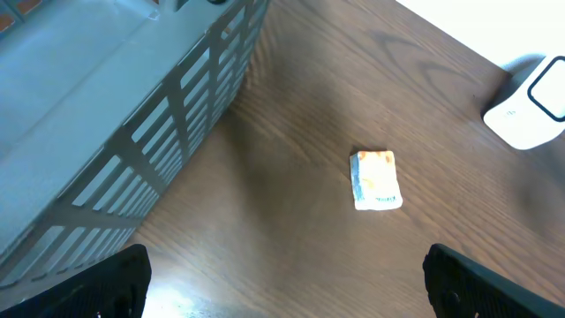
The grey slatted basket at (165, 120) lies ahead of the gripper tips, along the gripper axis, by 3.5 inches.
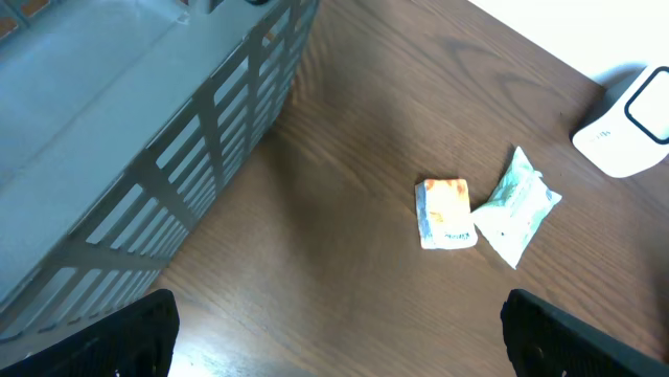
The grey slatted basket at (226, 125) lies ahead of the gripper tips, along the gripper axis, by 4.7 inches.
